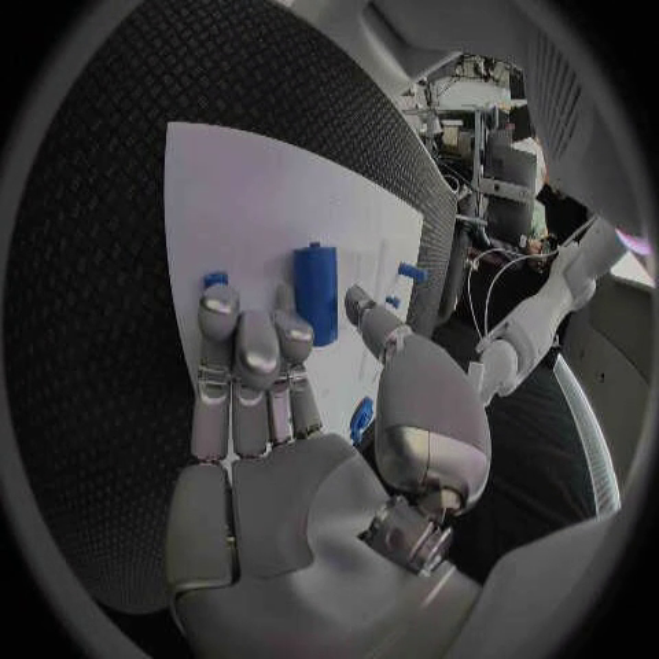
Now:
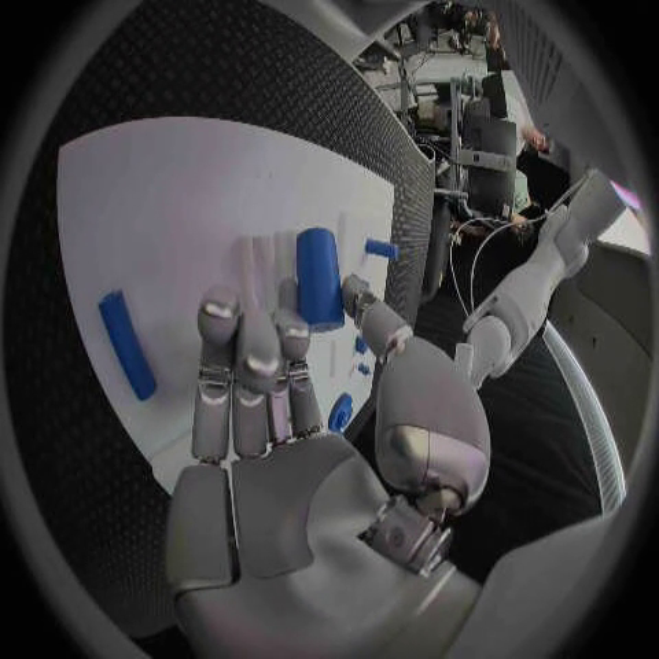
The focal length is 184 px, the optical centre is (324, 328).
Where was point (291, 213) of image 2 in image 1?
[346, 235]
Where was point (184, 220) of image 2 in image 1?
[270, 227]
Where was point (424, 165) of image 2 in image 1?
[448, 195]
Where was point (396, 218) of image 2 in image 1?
[422, 244]
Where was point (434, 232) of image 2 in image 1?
[453, 257]
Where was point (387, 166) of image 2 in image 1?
[418, 197]
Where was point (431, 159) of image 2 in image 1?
[455, 190]
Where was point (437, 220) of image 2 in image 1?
[456, 245]
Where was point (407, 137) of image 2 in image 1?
[434, 169]
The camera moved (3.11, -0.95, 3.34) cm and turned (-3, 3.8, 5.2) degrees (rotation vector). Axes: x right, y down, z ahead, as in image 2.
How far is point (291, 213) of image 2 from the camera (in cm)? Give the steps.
Same point in image 1: (346, 235)
Lens distortion: too large to triangulate
Depth ≈ 14.1 cm
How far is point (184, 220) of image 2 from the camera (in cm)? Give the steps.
Same point in image 1: (270, 227)
Lens distortion: too large to triangulate
Depth ≈ 8.3 cm
